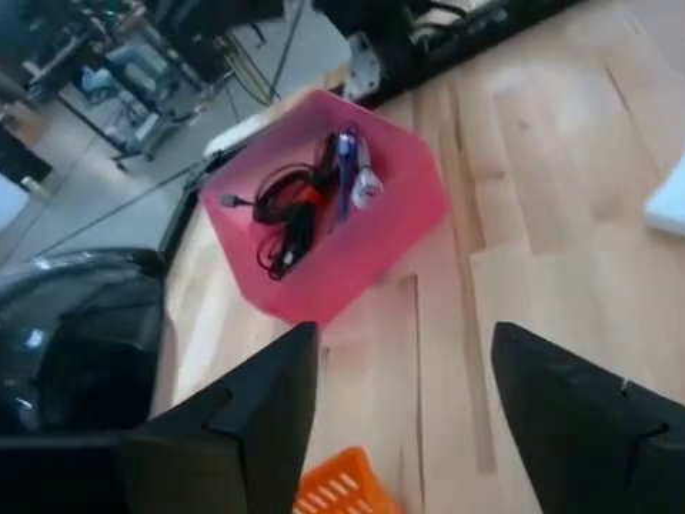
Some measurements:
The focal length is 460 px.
how far away is the spot at pixel x=555, y=337 from the camera in this shot
[centimetres]
27.2
What's the distance from my viewpoint to the spot at pixel x=672, y=212? [centimetres]
26.1
distance camera the spot at pixel x=621, y=449
[centimetres]
5.9
Calculate the distance from the spot at pixel x=415, y=243 to the spot at pixel x=555, y=337. [centimetres]
14.4
What is the Euclidean distance between the spot at pixel x=672, y=212 and the spot at pixel x=535, y=294? [centimetres]
9.2
quick q: the spot at pixel x=84, y=49 under 200 cm from the cam? Answer yes or no.
No.
Tell me the distance between the spot at pixel x=84, y=49 and the spot at pixel x=480, y=294. [centimetres]
345.7
Checking: how far is the spot at pixel x=535, y=294 from my camera right now? [centimetres]
29.6
